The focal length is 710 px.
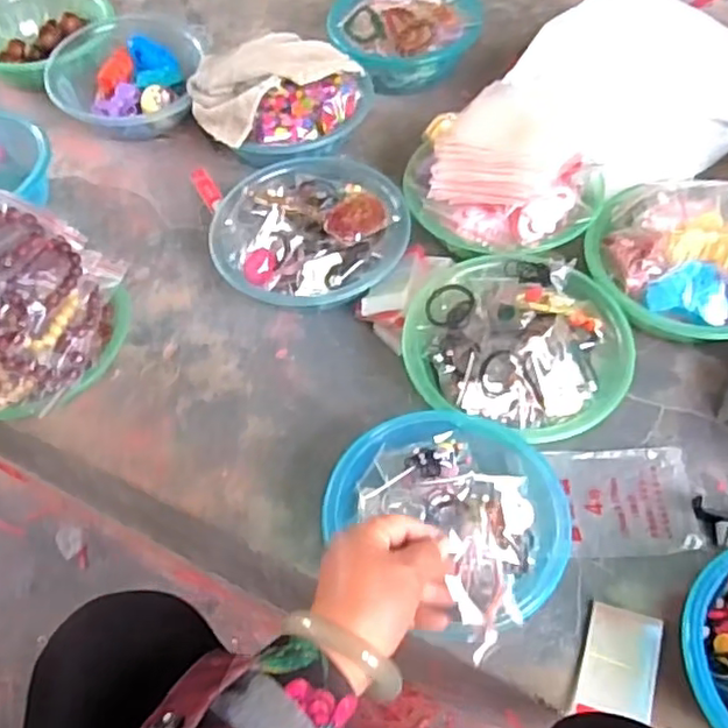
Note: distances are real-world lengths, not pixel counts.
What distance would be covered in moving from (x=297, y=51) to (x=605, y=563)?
30.77 inches

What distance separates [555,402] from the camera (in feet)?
2.466

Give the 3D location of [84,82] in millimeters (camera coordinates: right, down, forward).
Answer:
(-426, -418, 1113)

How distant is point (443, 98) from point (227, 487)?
0.724 metres

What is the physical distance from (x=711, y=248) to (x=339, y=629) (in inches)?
25.23

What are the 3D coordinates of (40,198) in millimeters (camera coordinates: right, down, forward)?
(-446, -221, 985)

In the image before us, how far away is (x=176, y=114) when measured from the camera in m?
1.082

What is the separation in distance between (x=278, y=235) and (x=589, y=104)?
1.660 feet

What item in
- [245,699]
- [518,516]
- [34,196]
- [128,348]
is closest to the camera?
[245,699]

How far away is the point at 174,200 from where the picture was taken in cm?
102.3

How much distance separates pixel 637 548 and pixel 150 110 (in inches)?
35.06

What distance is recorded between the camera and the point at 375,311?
2.768 ft

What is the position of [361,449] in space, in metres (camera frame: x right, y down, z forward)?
(-0.004, 0.087, 0.701)

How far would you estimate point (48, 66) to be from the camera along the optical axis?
109.9cm

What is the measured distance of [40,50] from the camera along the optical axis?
46.22 inches

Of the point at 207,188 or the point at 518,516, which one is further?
the point at 207,188

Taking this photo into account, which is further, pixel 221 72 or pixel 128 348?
pixel 221 72

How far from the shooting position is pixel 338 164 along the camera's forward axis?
966mm

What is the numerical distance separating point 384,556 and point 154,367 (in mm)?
529

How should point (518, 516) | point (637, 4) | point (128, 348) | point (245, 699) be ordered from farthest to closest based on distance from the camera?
point (637, 4), point (128, 348), point (518, 516), point (245, 699)

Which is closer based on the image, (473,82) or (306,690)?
(306,690)

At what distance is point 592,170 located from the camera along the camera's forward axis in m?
0.941

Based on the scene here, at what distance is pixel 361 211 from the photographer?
859mm
